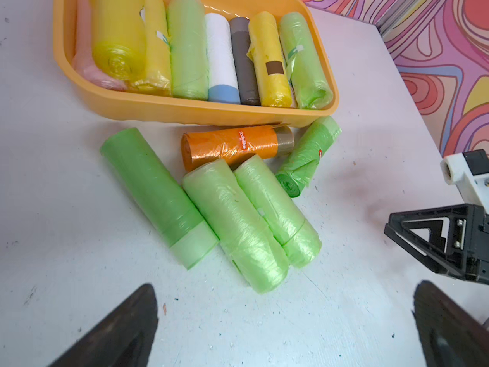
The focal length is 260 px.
the orange-yellow storage box at column 191, row 112 offset from gripper (L/R) (cm): left 10.2
the orange-yellow storage box at column 191, row 112 depth estimate (cm): 29.1
